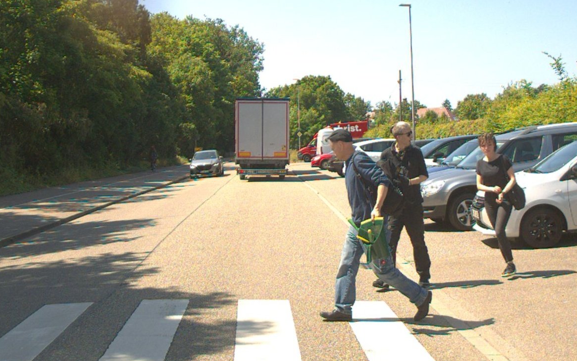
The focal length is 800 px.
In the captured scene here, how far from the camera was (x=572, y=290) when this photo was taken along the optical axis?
8.36 metres

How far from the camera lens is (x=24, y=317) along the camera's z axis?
308 inches

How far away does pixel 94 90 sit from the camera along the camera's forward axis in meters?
45.5

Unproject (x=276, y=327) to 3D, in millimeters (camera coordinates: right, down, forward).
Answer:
(-110, 1242, 7165)

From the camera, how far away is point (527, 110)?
26870mm

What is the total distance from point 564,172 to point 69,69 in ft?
101

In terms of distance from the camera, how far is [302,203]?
73.1 feet

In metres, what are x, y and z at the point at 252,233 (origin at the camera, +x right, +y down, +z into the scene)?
(-0.67, 0.93, 14.86)

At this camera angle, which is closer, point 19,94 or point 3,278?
point 3,278

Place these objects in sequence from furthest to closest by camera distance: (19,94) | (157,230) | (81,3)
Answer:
1. (81,3)
2. (19,94)
3. (157,230)

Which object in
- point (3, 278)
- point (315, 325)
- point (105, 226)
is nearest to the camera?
point (315, 325)

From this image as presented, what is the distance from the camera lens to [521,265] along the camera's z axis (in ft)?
31.1

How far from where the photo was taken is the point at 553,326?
22.9 feet

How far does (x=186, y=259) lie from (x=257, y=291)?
110 inches

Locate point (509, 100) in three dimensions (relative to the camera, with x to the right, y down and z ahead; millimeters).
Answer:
(8325, -2873, 30361)

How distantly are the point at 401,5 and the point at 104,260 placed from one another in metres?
33.7

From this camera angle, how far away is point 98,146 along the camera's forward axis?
4810 centimetres

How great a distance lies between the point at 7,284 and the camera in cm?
1010

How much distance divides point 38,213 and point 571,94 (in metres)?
15.4

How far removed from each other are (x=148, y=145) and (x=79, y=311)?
62902 millimetres

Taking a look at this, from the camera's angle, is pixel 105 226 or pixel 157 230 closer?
pixel 157 230

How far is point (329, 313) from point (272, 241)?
631 centimetres

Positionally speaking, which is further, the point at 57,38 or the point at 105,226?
the point at 57,38
